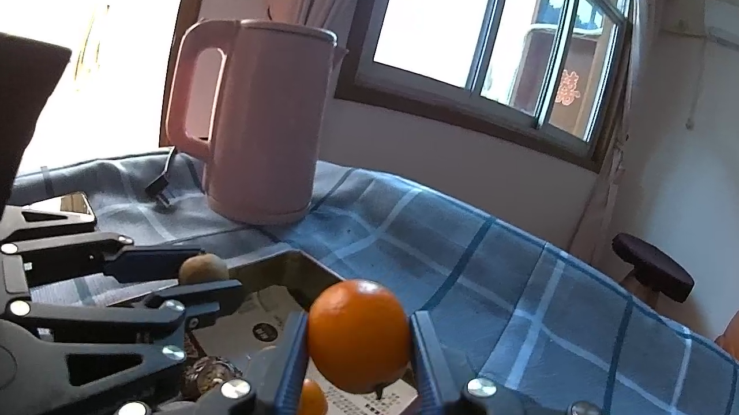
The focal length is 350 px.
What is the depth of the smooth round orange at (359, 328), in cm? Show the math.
True size ≈ 3.8 cm
Edge pixels: (359, 279), (359, 393)
Apparent size = 393 − 279 = 114 px
Distance from the camera = focal length × true size / apparent size = 350 × 3.8 / 114 = 11.7 cm
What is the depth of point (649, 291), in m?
1.47
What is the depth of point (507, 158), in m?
1.56
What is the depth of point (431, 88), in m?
1.30
